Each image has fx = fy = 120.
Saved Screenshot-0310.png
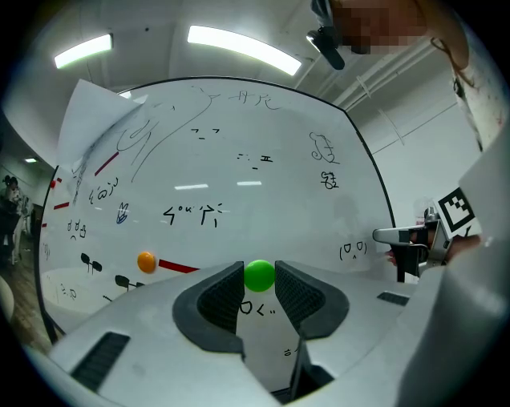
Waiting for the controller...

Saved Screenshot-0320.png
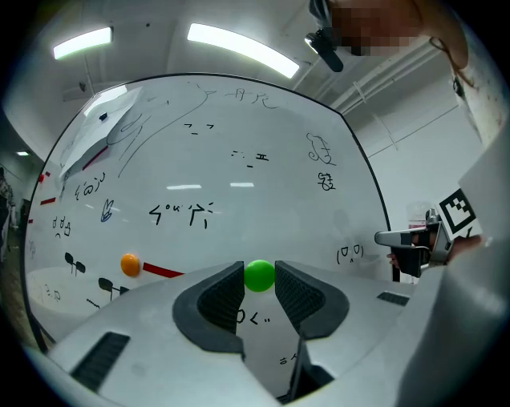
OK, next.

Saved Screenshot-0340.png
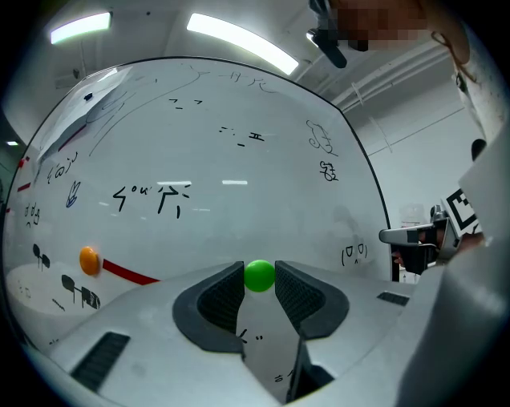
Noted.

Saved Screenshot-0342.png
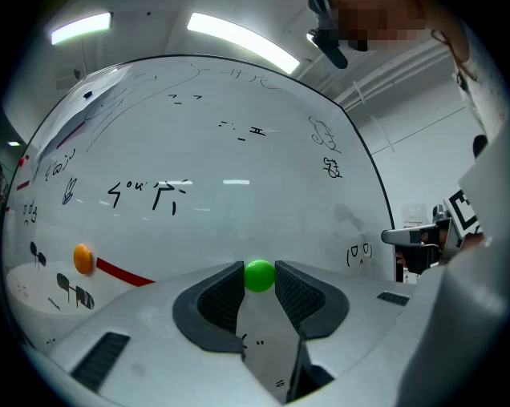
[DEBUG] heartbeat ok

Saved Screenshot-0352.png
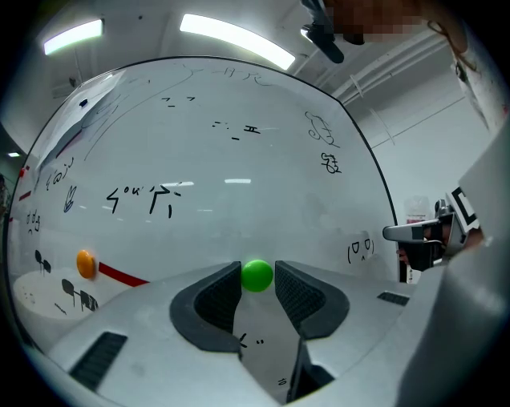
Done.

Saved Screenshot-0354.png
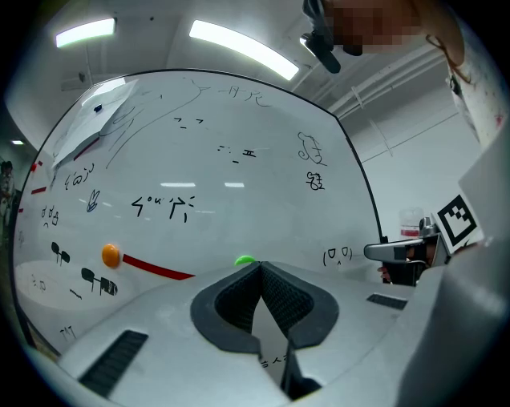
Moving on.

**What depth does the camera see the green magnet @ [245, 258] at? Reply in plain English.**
By my estimate, the green magnet @ [245, 258] is 151 mm from the camera.

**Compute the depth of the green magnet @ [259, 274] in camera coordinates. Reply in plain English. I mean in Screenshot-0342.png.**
The distance from the camera to the green magnet @ [259, 274] comes out to 101 mm.

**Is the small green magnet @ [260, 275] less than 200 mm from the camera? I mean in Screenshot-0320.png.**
Yes

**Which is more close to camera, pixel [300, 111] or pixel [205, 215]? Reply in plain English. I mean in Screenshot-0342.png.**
Pixel [300, 111] and pixel [205, 215] differ in depth, and the closer of them is pixel [205, 215].

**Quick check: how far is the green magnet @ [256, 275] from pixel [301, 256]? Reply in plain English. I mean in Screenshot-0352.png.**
distance from the green magnet @ [256, 275] to pixel [301, 256] is roughly 55 mm

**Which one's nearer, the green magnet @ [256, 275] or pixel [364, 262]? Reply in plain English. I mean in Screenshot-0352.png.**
Of the green magnet @ [256, 275] and pixel [364, 262], the shallower in depth is the green magnet @ [256, 275].

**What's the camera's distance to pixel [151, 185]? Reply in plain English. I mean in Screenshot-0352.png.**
The picture puts pixel [151, 185] at a depth of 102 mm.

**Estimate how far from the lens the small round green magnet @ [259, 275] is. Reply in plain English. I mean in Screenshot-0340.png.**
Looking through the camera, the small round green magnet @ [259, 275] is about 107 mm away.

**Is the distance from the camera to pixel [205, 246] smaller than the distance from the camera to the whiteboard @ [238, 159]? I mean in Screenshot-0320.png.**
Yes

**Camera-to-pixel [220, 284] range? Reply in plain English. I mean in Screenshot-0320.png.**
The picture puts pixel [220, 284] at a depth of 73 mm.

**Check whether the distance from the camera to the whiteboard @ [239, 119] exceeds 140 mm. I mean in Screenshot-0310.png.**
Yes

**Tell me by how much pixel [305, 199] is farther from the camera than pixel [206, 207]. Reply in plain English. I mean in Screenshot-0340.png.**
Along the optical axis, pixel [305, 199] is offset behind pixel [206, 207] by 45 mm.

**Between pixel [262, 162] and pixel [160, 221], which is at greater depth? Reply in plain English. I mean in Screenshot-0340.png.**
Ranking pixel [262, 162] and pixel [160, 221] by depth, the farther comes out as pixel [262, 162].

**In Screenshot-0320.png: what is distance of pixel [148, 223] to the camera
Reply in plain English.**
Relative to the camera, pixel [148, 223] sits at a depth of 134 mm.

